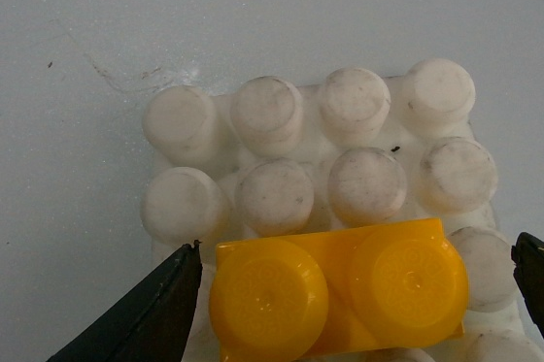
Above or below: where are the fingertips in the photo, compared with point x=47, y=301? Above
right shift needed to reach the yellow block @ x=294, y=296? No
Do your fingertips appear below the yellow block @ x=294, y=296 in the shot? No
